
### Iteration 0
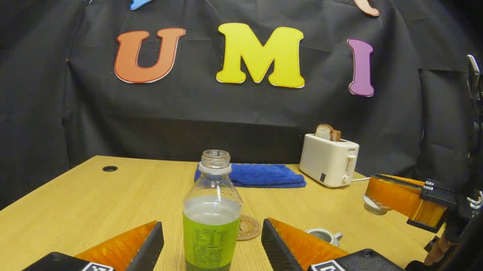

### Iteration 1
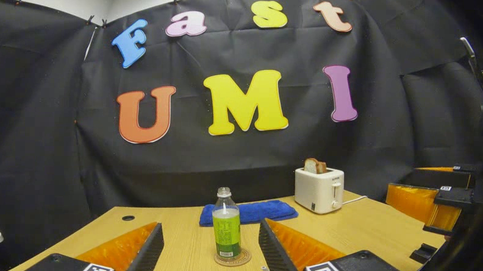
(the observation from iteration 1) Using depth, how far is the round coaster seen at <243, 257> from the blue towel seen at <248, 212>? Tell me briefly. Around 23.0cm, point to point.
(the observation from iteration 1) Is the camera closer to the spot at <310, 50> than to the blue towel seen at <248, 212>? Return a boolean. false
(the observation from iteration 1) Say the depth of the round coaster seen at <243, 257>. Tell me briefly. The round coaster seen at <243, 257> sits about 34.4cm away.
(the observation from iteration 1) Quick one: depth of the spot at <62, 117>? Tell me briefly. The camera is 60.8cm from the spot at <62, 117>.
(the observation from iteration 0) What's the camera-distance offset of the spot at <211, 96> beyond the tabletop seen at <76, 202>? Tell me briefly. 35.9cm behind.
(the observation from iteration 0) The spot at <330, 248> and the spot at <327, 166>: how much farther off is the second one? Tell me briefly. Roughly 43.8cm.
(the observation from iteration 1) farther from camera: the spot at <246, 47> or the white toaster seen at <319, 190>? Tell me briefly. The spot at <246, 47> is further.
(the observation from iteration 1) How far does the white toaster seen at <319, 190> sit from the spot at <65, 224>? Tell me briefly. Around 102.5cm.
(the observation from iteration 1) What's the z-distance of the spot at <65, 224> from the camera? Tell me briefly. Around 48.9cm.
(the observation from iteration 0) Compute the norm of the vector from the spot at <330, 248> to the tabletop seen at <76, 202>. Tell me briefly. They're about 42.7cm apart.
